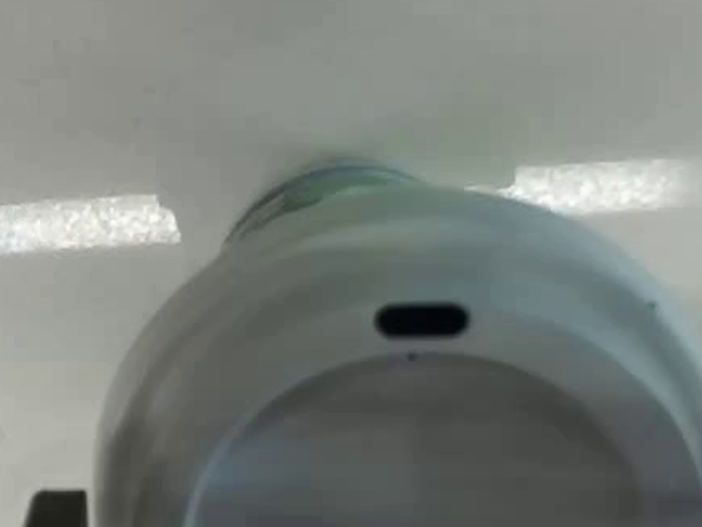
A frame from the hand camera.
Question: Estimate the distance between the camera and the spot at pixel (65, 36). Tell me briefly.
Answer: Approximately 254 millimeters.

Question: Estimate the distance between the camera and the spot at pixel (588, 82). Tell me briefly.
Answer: Approximately 267 millimeters.

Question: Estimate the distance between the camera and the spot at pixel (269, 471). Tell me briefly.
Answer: Approximately 146 millimeters.

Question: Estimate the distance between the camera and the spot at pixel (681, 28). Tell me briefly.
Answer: Approximately 266 millimeters.

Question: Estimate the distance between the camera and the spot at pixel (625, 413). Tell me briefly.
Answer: Approximately 149 millimeters.

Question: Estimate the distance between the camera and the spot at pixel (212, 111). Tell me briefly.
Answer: Approximately 261 millimeters.

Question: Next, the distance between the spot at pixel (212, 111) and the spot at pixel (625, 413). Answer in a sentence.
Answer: That's roughly 139 millimeters.

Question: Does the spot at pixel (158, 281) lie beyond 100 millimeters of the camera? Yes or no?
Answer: Yes

